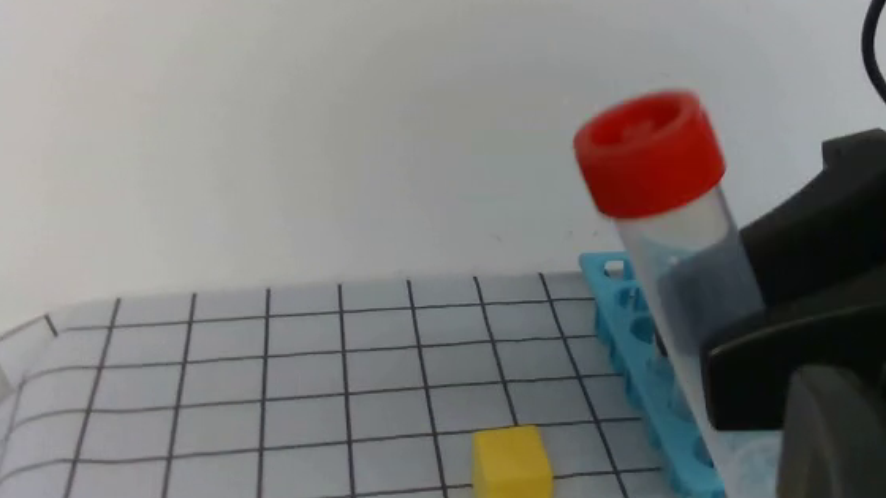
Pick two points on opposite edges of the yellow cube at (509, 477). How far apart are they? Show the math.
Real size ≈ 4.4 cm
Opposite edges: (473, 477), (551, 477)
Apparent size = 551 - 473 = 78 px
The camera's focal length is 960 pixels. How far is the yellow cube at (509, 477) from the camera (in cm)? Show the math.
Depth = focal length * real size / apparent size = 960 * 4.4 / 78 = 54.2 cm
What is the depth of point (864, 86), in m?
0.718
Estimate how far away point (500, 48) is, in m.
0.655
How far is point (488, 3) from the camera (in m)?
0.639
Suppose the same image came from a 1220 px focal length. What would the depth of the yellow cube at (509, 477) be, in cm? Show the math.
Depth = focal length * real size / apparent size = 1220 * 4.4 / 78 = 68.8 cm
